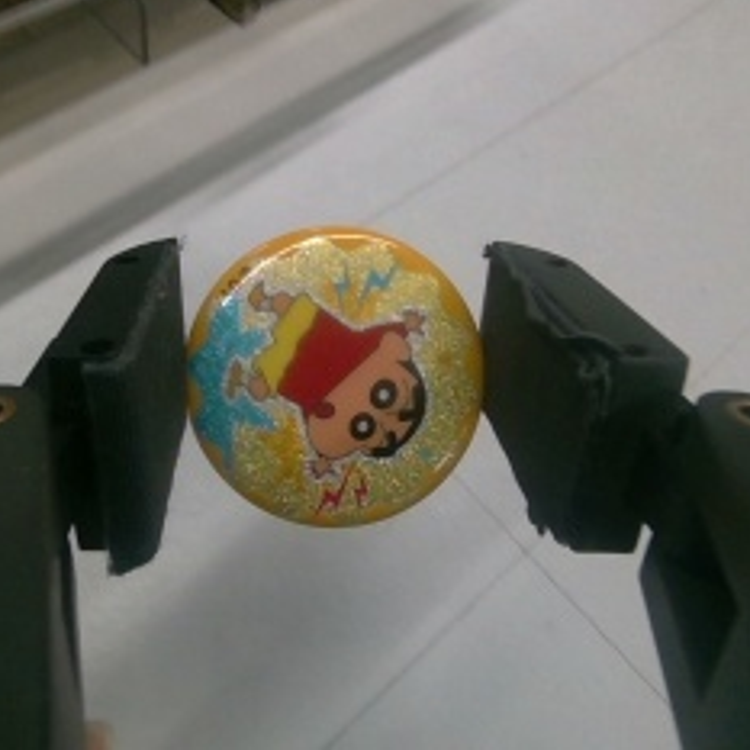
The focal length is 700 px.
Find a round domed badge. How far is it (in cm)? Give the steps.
Pixel: (336, 339)
Endpoints: (336, 230), (336, 523)
Size in pixels = 523 - 230 = 293 px
Actual size ≈ 4.0 cm
Distance = focal length · actual size / size in pixels = 700 · 4.0 / 293 = 9.6 cm
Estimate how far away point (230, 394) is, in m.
0.095
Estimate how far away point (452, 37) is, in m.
0.245
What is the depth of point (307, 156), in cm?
21.3
